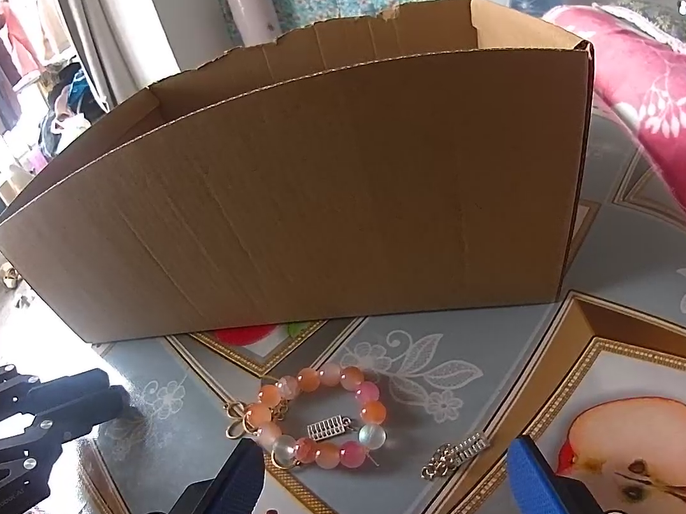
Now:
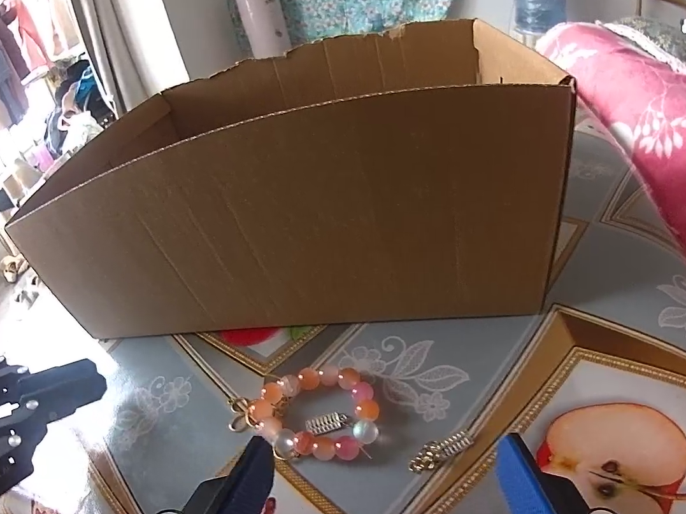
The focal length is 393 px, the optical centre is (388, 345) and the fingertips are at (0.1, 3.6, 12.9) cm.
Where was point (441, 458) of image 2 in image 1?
[456, 463]
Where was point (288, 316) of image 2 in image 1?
[282, 311]
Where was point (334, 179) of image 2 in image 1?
[326, 158]
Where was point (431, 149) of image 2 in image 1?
[433, 121]
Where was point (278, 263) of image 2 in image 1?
[269, 254]
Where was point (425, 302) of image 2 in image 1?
[432, 292]
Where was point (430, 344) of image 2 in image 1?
[439, 338]
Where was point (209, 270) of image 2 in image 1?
[197, 265]
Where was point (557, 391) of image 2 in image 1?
[578, 386]
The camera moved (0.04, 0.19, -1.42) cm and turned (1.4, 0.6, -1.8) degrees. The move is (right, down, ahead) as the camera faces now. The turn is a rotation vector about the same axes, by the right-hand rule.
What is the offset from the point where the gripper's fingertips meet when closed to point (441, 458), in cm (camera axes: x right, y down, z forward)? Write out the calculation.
Same point in image 1: (456, 463)
Lens distortion: small
Without the rotation = (456, 463) rotated by (-1.4, -0.6, 1.8) degrees = (448, 475)
Shift in y = 475 − 458 = 17 px
Pixels from centre = 475 − 345 = 130 px
Depth = (focal length × move down − pixels from centre × move ahead) ÷ shift = (393 × 0.19 − 130 × (-1.42)) ÷ 17 = (74.67 − (-184.6)) ÷ 17 = 259.27 ÷ 17 = 15.3 cm
Right of the camera ≈ 2.1 cm
Down from the camera ≈ 4.6 cm
Offset = (right, down, depth) − fingertips = (2.1, 4.6, 15.3) − (0.1, 3.6, 12.9) = (2.0, 1.0, 2.4) cm
Between the fingers? no
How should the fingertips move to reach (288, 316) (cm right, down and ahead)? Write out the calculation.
Same point in image 1: (282, 311)
Lens distortion: small
Without the rotation = (282, 311) rotated by (-1.4, -0.6, 1.8) degrees = (279, 317)
Shift in x = 279 − 288 = -9 px, too small to triangulate
Depth by eye ≈ 19.7 cm
Right of the camera = (x − centre x) × depth ÷ focal length = (288 − 388) × 19.7 ÷ 393 = -5.0 cm
Down from the camera = (y − centre y) × depth ÷ focal length = (316 − 345) × 19.7 ÷ 393 = -1.5 cm
Offset = (right, down, depth) − fingertips = (-5.0, -1.5, 19.7) − (0.1, 3.6, 12.9) = (-5.1, -5.1, 6.8) cm
Between the fingers? no
